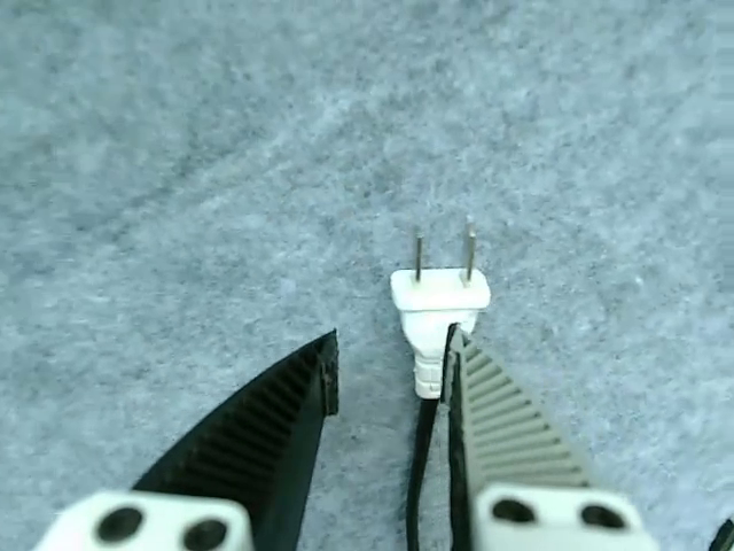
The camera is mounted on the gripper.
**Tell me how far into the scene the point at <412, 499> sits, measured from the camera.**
6.8 inches

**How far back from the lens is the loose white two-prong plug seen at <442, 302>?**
5.0 inches

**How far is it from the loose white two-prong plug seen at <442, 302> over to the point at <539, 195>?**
1.4 inches

